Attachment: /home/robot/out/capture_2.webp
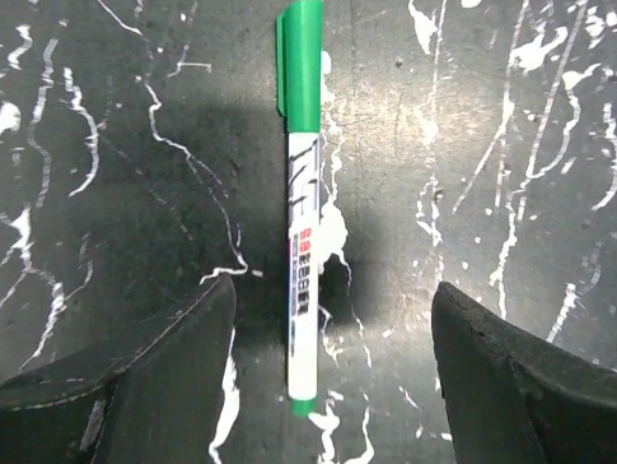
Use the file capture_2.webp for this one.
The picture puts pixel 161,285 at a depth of 17.6 cm.
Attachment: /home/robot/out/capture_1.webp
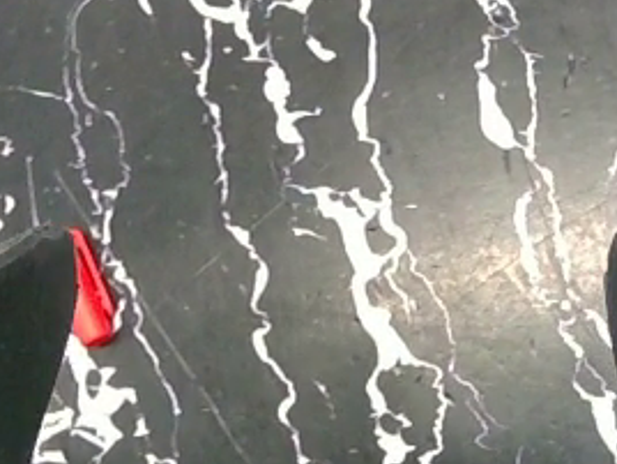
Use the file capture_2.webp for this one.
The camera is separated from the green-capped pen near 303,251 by 16.8 cm.
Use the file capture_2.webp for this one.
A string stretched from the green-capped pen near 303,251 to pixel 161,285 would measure 5.1 cm.
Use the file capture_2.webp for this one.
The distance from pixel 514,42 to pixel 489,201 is 5.7 cm.
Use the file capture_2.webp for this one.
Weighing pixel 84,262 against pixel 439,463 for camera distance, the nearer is pixel 84,262.
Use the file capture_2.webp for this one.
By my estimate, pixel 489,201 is 18.2 cm from the camera.
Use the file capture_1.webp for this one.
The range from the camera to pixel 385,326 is 29.1 cm.
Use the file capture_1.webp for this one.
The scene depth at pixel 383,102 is 30.0 cm.
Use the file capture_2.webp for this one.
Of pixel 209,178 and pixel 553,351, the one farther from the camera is pixel 209,178.
